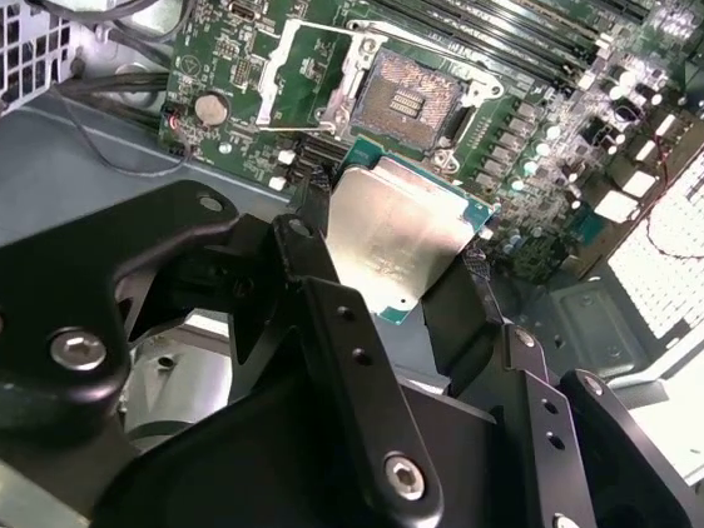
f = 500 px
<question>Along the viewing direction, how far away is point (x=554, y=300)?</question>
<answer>331 millimetres</answer>
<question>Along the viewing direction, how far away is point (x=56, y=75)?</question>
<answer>300 millimetres</answer>
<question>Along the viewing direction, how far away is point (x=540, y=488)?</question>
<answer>73 millimetres</answer>
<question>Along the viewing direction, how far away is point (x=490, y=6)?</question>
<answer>276 millimetres</answer>
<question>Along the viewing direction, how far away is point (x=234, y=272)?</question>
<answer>106 millimetres</answer>
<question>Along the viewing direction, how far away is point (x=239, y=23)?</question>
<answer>287 millimetres</answer>
